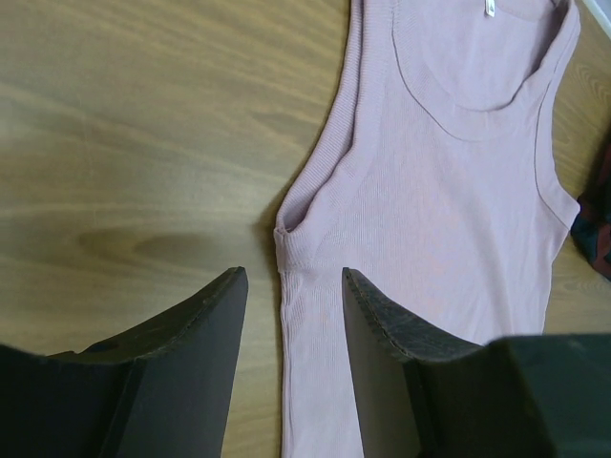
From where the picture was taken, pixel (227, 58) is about 18 cm away.
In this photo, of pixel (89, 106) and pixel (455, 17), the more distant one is pixel (455, 17).
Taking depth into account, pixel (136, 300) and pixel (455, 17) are 29 cm apart.
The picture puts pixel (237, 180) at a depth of 20 cm.
